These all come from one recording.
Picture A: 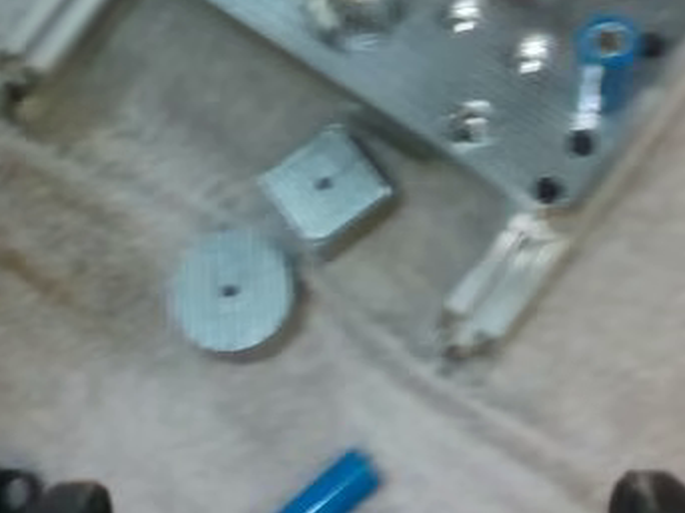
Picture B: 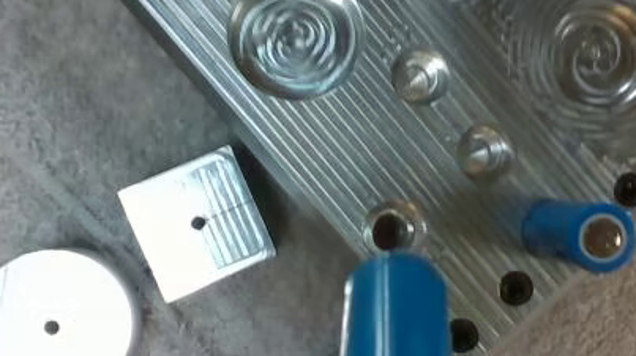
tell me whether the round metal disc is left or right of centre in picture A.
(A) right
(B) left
(B)

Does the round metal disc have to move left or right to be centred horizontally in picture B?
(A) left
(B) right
(B)

